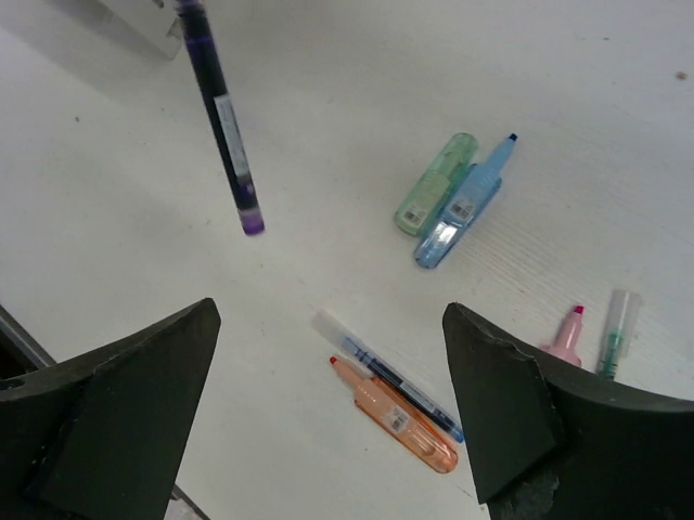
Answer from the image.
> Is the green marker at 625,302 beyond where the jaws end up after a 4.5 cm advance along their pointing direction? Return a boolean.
true
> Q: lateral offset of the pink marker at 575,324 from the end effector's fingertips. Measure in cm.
It's 15.9 cm right.
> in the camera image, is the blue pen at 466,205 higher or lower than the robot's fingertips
In the camera image, the blue pen at 466,205 appears higher than the robot's fingertips.
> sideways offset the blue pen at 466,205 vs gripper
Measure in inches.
My estimate is 3.6 in right.
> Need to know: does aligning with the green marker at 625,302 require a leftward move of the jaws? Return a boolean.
false
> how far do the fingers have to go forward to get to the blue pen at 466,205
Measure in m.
0.146 m.
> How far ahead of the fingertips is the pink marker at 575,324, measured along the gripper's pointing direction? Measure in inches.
About 2.7 in.
